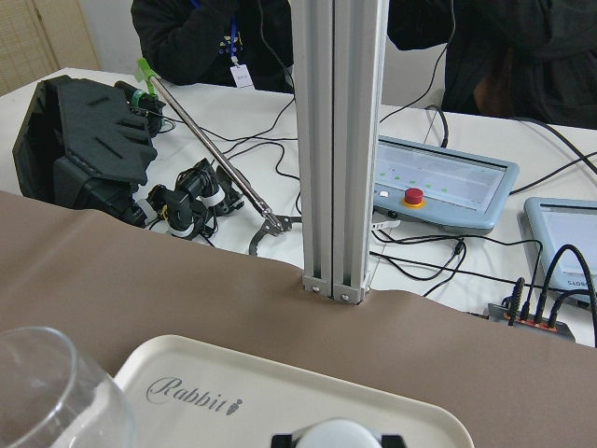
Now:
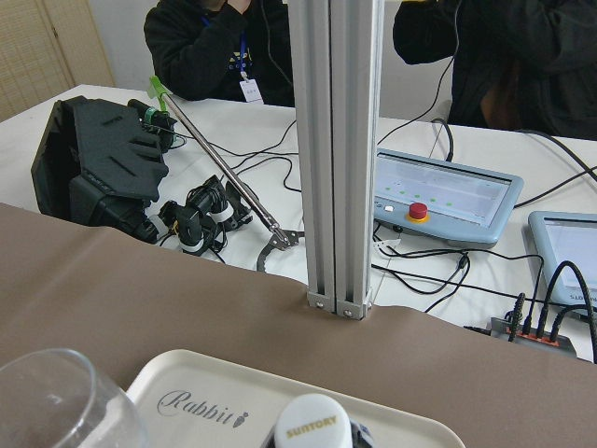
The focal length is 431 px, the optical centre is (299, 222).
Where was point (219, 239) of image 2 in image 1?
[210, 224]
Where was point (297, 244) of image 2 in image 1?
[290, 229]
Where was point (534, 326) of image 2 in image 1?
[531, 312]
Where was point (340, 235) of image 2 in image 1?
[339, 215]
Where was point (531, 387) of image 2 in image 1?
[533, 372]
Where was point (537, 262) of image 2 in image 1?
[534, 248]
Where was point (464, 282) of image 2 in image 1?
[460, 268]
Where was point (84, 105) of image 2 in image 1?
[69, 85]
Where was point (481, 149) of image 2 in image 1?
[476, 136]
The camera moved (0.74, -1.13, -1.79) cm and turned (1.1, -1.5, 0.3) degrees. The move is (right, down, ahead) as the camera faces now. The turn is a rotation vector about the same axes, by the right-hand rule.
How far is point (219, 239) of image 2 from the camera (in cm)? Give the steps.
Match in image 1: (210, 224)
Lens distortion: small
Corrected for the turn = (210, 224) rotated by (-1.1, 1.5, -0.3) degrees = (222, 233)
Parallax in y = 233 - 239 = -6 px, too small to triangulate
Depth: about 74.5 cm
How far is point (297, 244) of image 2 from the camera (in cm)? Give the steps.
Match in image 1: (290, 229)
Lens distortion: small
Corrected for the turn = (290, 229) rotated by (-1.1, 1.5, -0.3) degrees = (301, 237)
Parallax in y = 237 - 244 = -7 px, too small to triangulate
Depth: about 71.4 cm
